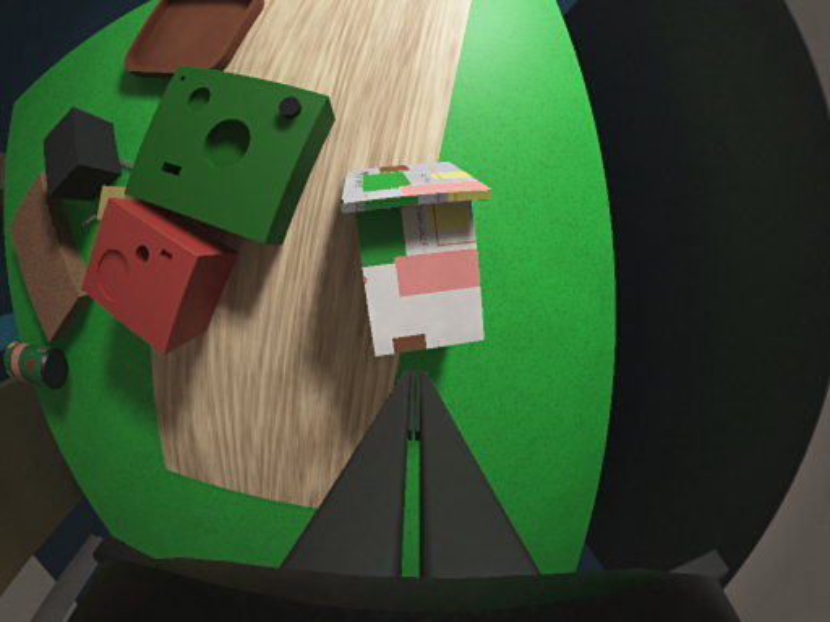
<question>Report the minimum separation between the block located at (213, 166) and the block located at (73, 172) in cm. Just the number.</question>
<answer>6.5</answer>
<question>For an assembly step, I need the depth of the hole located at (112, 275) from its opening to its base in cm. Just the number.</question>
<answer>0.3</answer>
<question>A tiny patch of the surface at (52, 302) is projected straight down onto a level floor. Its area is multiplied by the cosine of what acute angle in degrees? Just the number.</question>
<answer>0</answer>
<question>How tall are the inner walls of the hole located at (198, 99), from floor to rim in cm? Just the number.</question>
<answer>0.7</answer>
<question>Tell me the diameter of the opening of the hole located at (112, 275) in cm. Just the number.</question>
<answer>4.2</answer>
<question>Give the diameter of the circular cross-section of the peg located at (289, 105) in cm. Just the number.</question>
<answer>1.6</answer>
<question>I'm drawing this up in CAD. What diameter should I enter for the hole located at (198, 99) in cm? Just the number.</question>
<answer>2.3</answer>
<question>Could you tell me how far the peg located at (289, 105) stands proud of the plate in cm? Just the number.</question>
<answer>0.7</answer>
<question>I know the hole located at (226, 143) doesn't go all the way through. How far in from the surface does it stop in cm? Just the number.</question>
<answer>1.4</answer>
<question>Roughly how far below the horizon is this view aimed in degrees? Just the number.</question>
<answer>77</answer>
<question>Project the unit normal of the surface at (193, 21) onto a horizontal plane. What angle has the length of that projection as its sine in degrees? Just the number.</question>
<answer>0</answer>
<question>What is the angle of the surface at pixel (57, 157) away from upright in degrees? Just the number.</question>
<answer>90</answer>
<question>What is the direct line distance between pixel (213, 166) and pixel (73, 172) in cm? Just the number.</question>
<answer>16.3</answer>
